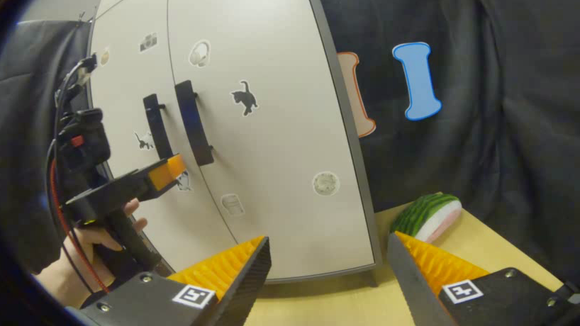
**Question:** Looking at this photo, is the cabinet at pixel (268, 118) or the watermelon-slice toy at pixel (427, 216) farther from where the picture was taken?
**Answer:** The watermelon-slice toy lies farther out.

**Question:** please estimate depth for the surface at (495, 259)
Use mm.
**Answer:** That's 325 millimetres.

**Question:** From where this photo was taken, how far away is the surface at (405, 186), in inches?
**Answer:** It's 28 inches away.

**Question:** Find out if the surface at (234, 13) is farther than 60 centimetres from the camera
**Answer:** No

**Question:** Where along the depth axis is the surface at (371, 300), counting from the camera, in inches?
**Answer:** Roughly 16 inches from the viewpoint.

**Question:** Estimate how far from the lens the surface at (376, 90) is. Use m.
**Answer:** About 0.63 metres.

